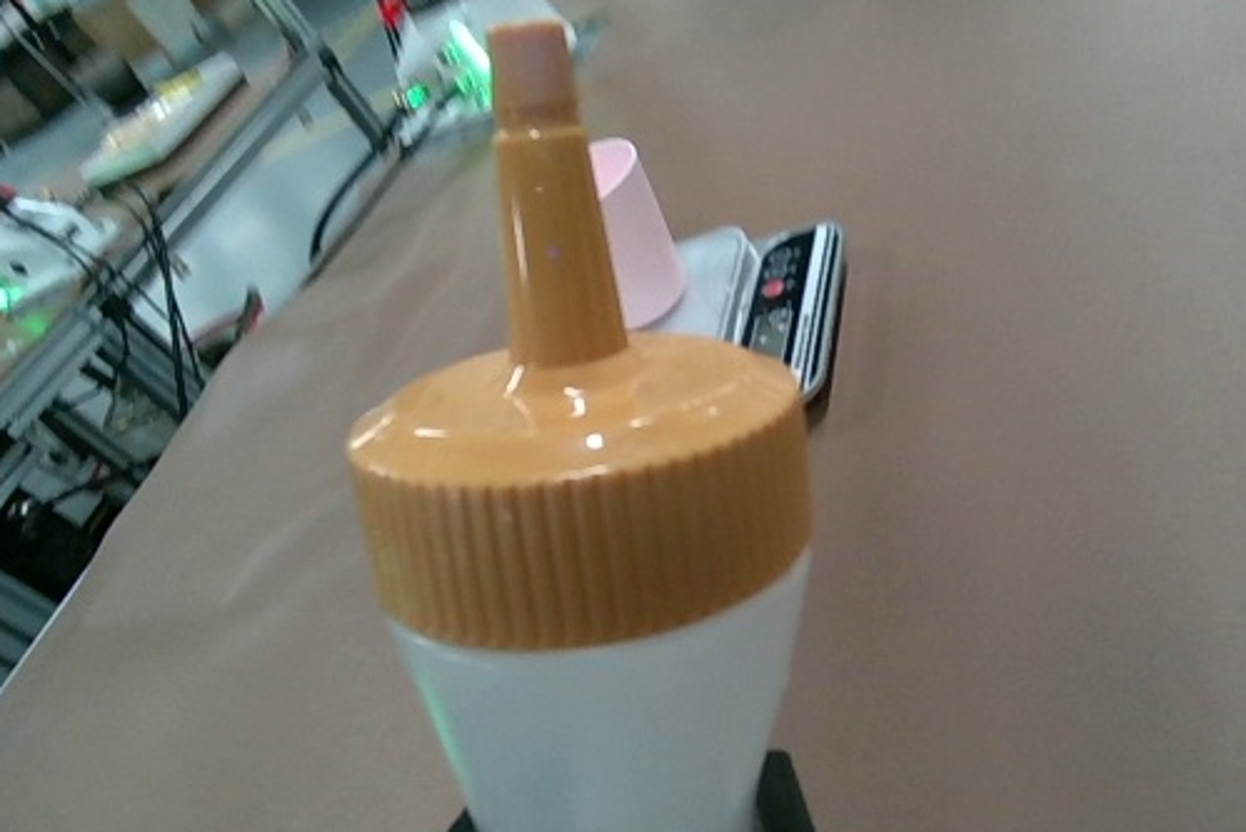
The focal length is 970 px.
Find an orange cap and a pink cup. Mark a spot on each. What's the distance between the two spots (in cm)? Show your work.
Orange cap: at (588, 485), depth ~ 9.0 cm
Pink cup: at (647, 266), depth ~ 51.8 cm
Gap across the image ~ 10.5 cm
Depth gap = 51.8 - 9.0 = 42.8 cm
Total distance = sqrt(gap across the image**2 + depth gap**2) = sqrt(10.5**2 + 42.8**2) = 44.1 cm
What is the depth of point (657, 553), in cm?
9.4
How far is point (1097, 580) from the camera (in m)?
0.361
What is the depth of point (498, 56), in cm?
9.7
